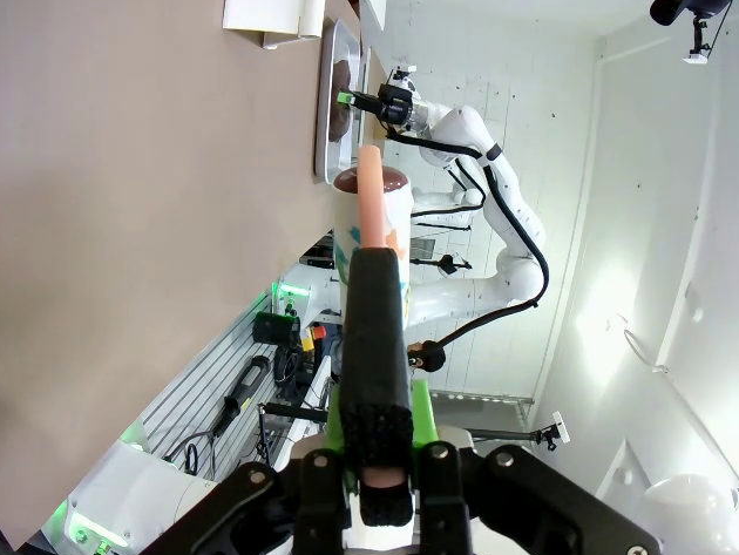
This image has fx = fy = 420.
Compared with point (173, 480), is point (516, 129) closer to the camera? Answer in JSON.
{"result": false}
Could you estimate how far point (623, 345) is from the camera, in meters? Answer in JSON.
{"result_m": 2.66}
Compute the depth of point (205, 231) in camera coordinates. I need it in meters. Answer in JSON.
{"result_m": 0.43}
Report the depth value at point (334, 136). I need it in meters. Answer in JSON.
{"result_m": 0.95}
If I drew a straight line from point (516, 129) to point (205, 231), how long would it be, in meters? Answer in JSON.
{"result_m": 3.88}
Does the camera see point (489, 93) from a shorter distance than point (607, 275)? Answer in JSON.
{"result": false}
